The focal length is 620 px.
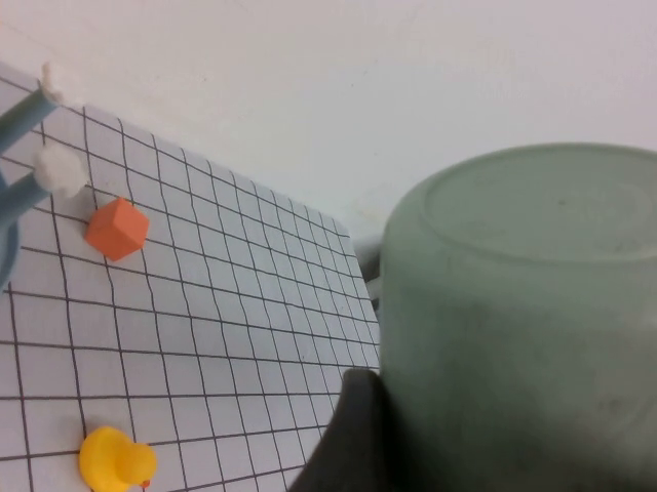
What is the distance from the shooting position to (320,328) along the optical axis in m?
0.664

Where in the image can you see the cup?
(524, 308)

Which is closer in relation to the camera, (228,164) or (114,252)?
(114,252)

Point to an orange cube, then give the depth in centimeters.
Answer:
(116,227), 42.9 centimeters

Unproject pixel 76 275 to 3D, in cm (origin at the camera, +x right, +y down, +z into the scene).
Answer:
(-16.9, 1.5, 41.7)

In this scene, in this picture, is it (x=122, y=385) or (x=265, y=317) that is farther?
(x=265, y=317)

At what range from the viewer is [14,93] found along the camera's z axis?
432 millimetres

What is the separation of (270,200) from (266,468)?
291 millimetres

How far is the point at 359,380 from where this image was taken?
4.15 inches

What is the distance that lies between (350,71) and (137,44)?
17.8 cm

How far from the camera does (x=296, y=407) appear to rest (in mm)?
568

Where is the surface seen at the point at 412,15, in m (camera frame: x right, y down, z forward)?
(0.066, -0.194, 0.512)

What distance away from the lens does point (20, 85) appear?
440 mm

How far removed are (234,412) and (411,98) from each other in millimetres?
327

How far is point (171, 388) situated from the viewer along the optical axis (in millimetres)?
450

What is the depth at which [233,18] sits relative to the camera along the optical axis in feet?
1.553

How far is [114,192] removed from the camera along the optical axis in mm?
477

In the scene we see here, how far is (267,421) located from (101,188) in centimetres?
23.1
